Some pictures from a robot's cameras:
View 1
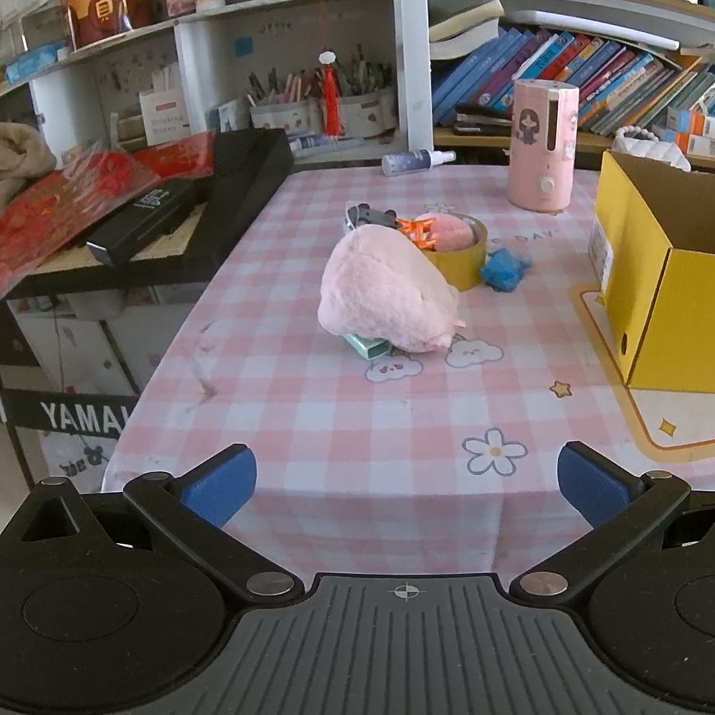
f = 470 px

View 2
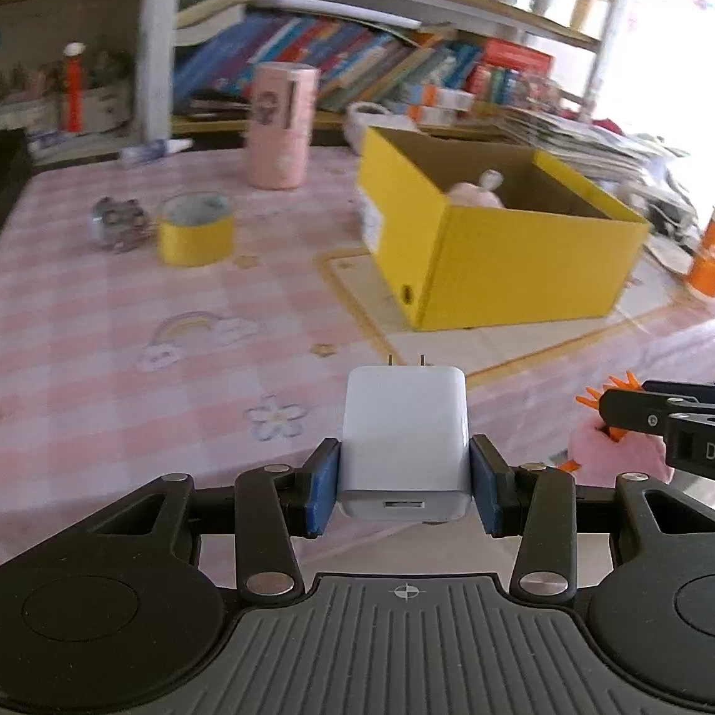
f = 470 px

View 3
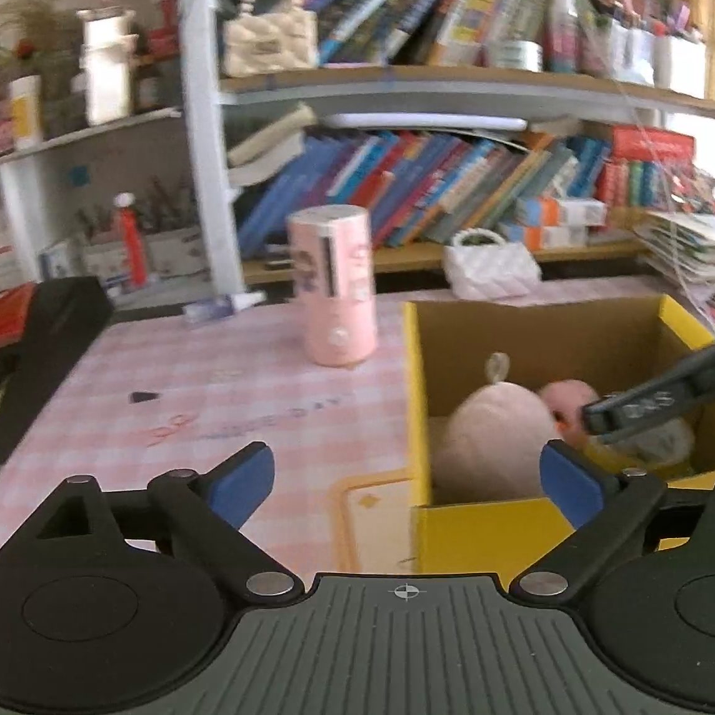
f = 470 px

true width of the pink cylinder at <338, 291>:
83 millimeters
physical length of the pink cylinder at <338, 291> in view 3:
174 millimeters
